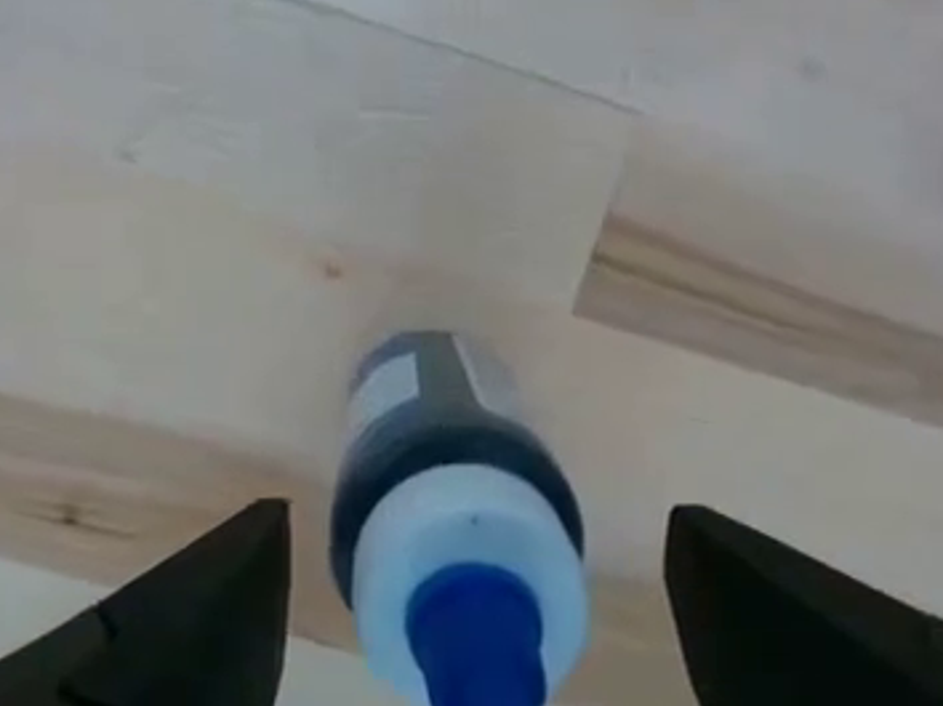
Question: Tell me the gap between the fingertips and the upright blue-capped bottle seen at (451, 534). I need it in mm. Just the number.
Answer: 13

